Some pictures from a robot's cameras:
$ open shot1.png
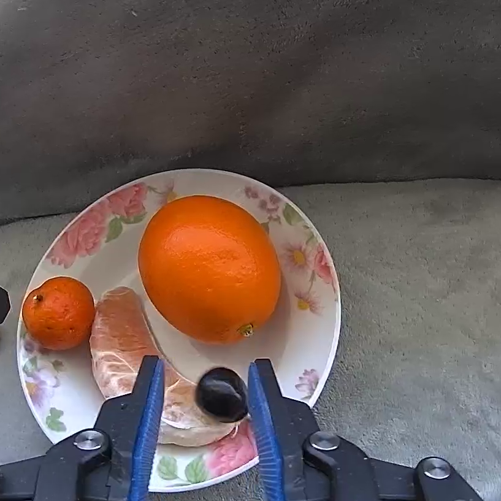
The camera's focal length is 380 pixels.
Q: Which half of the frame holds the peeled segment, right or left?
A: left
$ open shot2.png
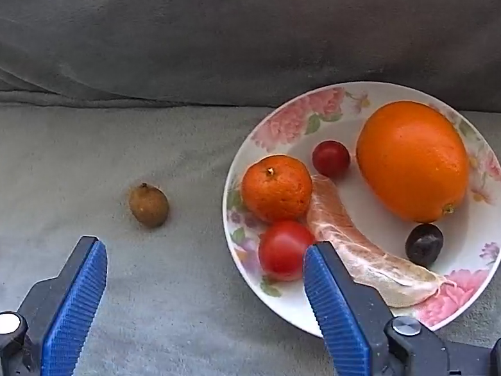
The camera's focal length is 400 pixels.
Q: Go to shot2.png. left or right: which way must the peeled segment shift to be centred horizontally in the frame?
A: left
